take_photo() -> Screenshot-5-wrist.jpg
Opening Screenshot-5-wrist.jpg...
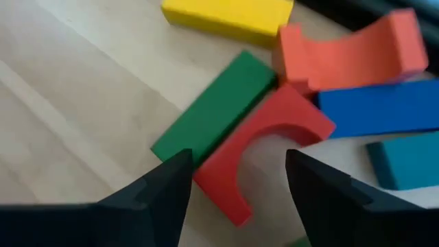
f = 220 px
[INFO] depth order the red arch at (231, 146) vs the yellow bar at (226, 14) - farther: the yellow bar
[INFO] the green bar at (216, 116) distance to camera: 11.8cm
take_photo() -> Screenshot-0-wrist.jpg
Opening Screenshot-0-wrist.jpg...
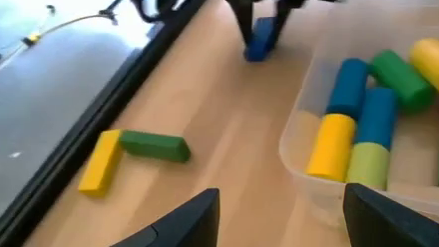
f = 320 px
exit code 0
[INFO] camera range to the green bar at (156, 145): 32.5cm
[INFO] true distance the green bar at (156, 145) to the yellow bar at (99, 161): 6.8cm
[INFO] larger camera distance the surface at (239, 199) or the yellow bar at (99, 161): the yellow bar at (99, 161)
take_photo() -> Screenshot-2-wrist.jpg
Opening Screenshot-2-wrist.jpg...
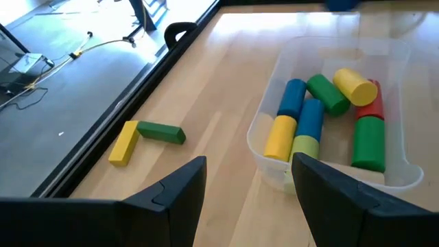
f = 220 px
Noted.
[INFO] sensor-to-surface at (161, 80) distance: 44.6cm
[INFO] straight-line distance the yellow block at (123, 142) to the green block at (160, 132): 6.3cm
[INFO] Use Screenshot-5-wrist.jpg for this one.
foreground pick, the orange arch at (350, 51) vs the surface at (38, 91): the orange arch at (350, 51)
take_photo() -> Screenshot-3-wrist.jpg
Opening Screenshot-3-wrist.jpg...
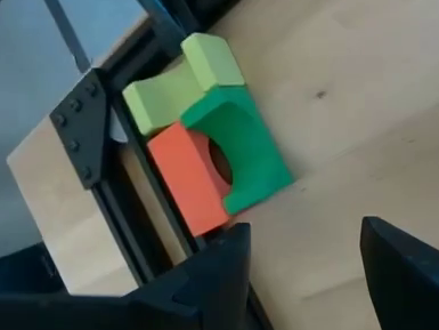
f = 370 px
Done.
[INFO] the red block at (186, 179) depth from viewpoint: 21.6cm
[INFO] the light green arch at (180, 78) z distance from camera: 22.2cm
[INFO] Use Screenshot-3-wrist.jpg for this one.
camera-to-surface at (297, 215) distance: 21.6cm
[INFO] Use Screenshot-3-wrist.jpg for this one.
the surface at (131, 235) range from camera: 26.8cm
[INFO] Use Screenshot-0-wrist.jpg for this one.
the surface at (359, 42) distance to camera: 34.7cm
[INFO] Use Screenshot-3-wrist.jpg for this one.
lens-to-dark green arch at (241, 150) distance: 21.2cm
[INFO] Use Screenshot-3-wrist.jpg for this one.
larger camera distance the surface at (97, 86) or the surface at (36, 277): the surface at (36, 277)
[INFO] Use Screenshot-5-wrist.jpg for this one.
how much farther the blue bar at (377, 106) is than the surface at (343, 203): 4.6cm
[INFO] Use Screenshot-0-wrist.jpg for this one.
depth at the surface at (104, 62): 231.7cm
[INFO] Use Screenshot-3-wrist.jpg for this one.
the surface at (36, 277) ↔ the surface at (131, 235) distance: 151.7cm
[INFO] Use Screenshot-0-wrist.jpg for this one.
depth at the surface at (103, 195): 32.9cm
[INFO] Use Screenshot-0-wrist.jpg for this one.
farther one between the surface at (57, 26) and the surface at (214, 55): the surface at (57, 26)
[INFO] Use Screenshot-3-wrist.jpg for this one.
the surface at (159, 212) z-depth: 26.8cm
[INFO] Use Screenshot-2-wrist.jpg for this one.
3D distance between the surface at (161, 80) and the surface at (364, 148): 36.4cm
